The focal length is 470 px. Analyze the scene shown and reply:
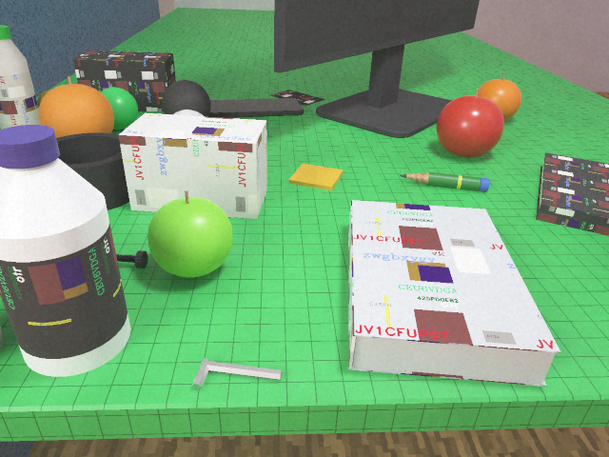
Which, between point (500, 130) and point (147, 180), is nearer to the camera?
point (147, 180)

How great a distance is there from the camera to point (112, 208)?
1.542 ft

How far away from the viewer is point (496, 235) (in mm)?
394

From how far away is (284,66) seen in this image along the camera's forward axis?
1.782ft

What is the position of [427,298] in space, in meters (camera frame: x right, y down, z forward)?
(0.083, 0.047, 0.320)

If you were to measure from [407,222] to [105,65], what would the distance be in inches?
21.15

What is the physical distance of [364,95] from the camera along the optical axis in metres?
0.83

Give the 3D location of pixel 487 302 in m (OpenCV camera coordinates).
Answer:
(0.123, 0.049, 0.319)

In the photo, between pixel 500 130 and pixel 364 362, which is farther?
pixel 500 130

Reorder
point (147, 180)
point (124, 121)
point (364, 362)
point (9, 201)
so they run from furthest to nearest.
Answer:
1. point (124, 121)
2. point (147, 180)
3. point (364, 362)
4. point (9, 201)

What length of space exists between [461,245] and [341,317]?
117 millimetres

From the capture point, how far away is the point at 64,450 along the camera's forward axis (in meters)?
0.93

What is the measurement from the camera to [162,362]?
0.990 ft

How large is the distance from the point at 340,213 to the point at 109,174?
0.743ft

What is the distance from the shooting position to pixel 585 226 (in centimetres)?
46.5

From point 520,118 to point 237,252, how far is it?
0.59 metres

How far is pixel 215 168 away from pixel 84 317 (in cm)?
20.0

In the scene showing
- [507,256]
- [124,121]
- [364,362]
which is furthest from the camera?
[124,121]

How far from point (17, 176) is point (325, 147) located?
441 mm

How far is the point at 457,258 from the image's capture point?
36.3cm

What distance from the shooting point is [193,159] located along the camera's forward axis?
43.5 cm

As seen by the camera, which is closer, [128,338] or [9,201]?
[9,201]

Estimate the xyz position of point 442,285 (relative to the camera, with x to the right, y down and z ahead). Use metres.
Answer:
(0.097, 0.040, 0.333)
